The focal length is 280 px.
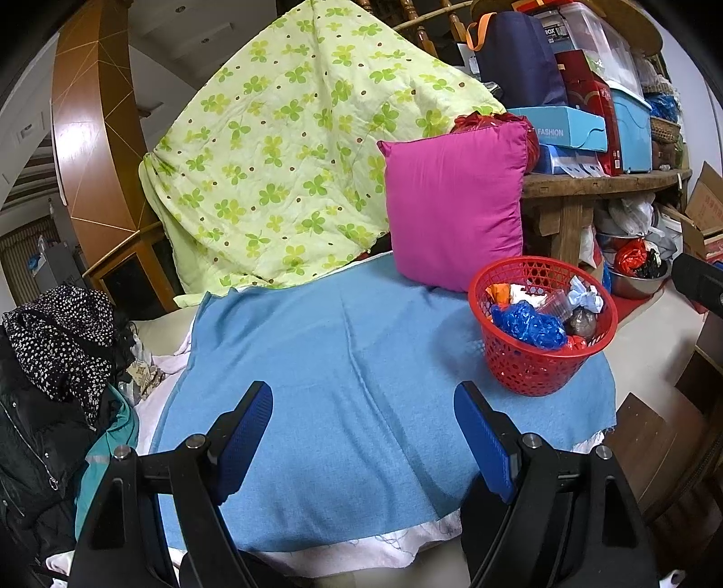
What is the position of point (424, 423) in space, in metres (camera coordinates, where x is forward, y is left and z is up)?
(0.380, -0.095, -0.168)

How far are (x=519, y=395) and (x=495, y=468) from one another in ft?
1.214

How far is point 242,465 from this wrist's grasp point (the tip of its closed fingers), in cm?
6.8

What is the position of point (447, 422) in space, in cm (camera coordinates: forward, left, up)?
(37.1, -12.8, -16.5)

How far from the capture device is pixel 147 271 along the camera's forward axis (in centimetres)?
92.6

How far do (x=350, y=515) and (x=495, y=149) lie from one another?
2.055 feet

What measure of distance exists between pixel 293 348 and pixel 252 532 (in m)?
0.418

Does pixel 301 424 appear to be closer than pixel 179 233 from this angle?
Yes

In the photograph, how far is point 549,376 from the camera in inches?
12.02

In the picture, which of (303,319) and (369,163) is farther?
(369,163)

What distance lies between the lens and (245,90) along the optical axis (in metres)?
0.858

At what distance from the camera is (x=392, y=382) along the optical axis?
0.461 metres

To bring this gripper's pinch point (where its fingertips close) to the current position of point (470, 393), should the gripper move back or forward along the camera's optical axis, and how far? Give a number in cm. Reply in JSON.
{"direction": "back", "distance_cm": 2.7}

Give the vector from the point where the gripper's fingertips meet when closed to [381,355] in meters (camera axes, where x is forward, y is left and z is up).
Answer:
(0.396, -0.040, -0.052)

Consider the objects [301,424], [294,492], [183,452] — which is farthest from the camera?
[301,424]

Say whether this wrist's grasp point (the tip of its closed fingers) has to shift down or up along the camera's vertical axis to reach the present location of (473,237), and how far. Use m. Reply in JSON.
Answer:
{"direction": "up", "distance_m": 0.174}

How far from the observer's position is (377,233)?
1.076 m

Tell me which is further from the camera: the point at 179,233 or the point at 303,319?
the point at 179,233

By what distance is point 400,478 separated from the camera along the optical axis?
0.311 meters

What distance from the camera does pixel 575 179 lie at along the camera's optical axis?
46.3 centimetres

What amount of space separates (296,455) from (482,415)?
0.380 metres

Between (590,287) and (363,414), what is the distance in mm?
409

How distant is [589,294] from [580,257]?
1.770 feet

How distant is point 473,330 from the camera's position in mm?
512

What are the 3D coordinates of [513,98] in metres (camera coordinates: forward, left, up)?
(0.538, -0.448, 0.620)

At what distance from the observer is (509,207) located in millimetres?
429

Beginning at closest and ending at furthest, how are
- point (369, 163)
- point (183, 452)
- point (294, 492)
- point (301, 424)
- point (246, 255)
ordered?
point (183, 452) → point (294, 492) → point (301, 424) → point (369, 163) → point (246, 255)
